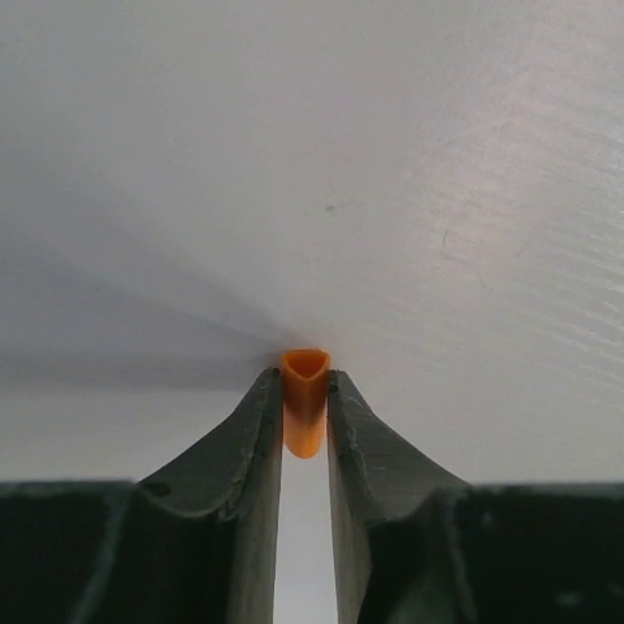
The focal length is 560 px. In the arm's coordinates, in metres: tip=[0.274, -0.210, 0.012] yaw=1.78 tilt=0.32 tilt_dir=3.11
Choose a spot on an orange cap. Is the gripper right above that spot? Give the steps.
Orange cap: pixel (306, 363)
Going straight down, the gripper lands at: (305, 380)
Gap right in the picture ≈ 0.000 m
Gap up in the picture ≈ 0.005 m
Picture right, in the arm's axes = (cos(yaw), sin(yaw)) = (cos(1.78), sin(1.78)) = (-0.208, 0.978)
Picture up, in the arm's axes = (-sin(yaw), cos(yaw)) = (-0.978, -0.208)
Move = gap right × picture right + gap up × picture up = 0.000 × (-0.208, 0.978) + 0.005 × (-0.978, -0.208) = (-0.005, -0.001) m
New position = tip + move = (0.274, -0.210) + (-0.005, -0.001) = (0.269, -0.211) m
Distance to move = √((-0.005)² + (-0.001)²) = 0.005 m
Lined up (within 0.02 m)? 0.005 < 0.02, so yes
